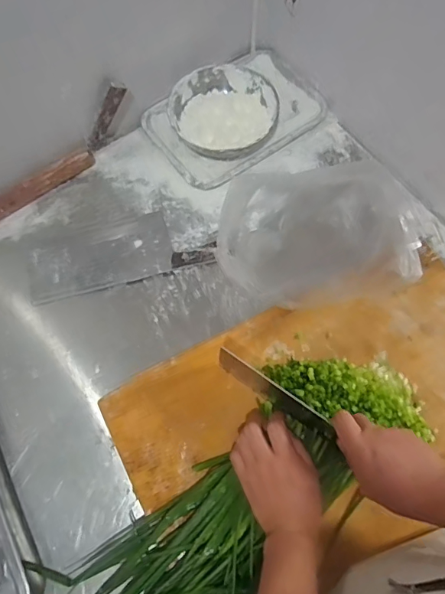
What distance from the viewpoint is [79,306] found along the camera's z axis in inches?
25.53

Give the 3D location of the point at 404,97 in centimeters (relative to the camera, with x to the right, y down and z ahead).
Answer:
(27.4, -30.1, 66.7)

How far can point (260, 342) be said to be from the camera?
25.32 inches

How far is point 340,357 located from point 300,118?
0.41 metres

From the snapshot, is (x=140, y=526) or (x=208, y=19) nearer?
(x=140, y=526)

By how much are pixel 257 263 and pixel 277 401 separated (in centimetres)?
21.0

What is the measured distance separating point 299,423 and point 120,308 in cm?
30.3

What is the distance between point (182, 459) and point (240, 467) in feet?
0.27

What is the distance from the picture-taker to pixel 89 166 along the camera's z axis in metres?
0.70

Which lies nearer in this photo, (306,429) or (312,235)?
(306,429)

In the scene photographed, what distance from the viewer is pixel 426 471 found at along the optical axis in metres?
0.42

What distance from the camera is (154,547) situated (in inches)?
21.31

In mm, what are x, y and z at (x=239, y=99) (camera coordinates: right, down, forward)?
(28, -326, 728)

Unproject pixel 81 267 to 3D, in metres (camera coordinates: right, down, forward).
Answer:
(-0.213, -0.045, 0.668)

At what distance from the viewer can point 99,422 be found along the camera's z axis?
1.997 ft

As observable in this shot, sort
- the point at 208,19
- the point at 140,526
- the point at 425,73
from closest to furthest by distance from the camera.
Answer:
the point at 140,526 < the point at 425,73 < the point at 208,19

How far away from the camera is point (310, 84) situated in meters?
0.76

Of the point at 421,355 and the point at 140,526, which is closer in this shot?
the point at 140,526

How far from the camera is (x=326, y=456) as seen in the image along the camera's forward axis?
55.1 centimetres

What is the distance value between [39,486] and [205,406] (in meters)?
0.24

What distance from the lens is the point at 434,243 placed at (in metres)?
0.72

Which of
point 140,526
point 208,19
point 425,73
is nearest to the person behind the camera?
point 140,526

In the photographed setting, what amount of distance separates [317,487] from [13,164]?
0.62m
